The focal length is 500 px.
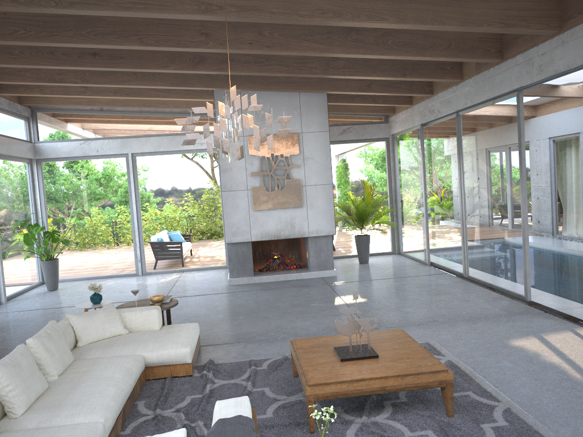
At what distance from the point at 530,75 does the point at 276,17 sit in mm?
3125

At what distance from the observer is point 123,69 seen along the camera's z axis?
7.16 meters

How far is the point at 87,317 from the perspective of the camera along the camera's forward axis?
5.04 meters

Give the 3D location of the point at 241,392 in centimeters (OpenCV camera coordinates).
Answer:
(-42, 146, 424)

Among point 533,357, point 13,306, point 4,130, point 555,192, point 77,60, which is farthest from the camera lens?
point 555,192

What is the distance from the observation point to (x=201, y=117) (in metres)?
11.1

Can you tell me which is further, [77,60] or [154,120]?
[154,120]

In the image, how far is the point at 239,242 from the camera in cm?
919

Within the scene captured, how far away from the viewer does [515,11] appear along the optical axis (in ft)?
17.1

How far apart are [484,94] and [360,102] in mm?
3063

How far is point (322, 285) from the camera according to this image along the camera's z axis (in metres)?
8.56

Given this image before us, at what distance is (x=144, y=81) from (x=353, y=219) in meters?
4.95

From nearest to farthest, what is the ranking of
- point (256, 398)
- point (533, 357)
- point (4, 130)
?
point (256, 398), point (533, 357), point (4, 130)

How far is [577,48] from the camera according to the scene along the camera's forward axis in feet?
16.8

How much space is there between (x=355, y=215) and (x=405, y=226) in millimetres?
1302

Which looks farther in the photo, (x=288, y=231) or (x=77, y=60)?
(x=288, y=231)

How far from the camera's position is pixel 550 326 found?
5.50 meters

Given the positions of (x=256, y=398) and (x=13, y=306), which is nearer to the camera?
(x=256, y=398)

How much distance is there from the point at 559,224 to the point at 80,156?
37.5ft

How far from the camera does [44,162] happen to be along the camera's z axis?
426 inches

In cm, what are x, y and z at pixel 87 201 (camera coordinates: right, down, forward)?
(-443, -36, 1096)

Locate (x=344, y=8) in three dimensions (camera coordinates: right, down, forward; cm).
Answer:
(53, -209, 504)

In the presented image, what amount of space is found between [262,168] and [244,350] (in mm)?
4393
